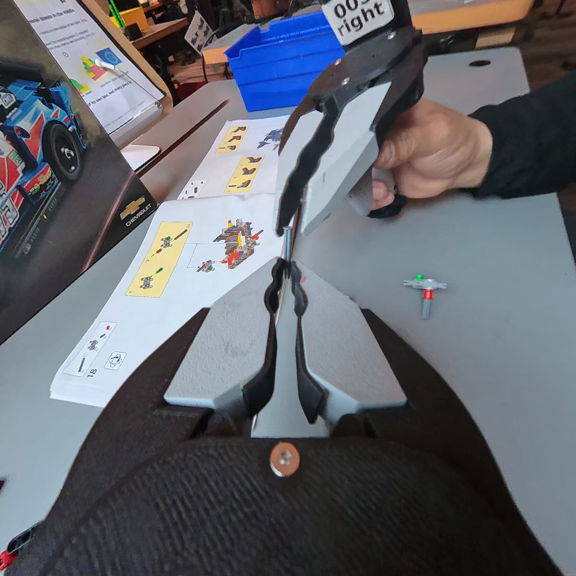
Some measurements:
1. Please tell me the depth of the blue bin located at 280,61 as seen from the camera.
Estimated at 44.9 cm.
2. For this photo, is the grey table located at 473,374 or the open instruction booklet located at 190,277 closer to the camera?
The grey table is closer to the camera.
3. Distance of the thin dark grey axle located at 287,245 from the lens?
Roughly 14.5 cm.
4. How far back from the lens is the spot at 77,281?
The camera is 30.7 cm from the spot at 77,281.
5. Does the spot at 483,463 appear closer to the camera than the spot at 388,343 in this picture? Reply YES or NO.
YES.
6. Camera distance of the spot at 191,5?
The depth is 267.1 cm.
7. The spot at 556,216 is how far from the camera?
I'd say 23.3 cm.
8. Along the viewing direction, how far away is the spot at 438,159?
20.1 cm.
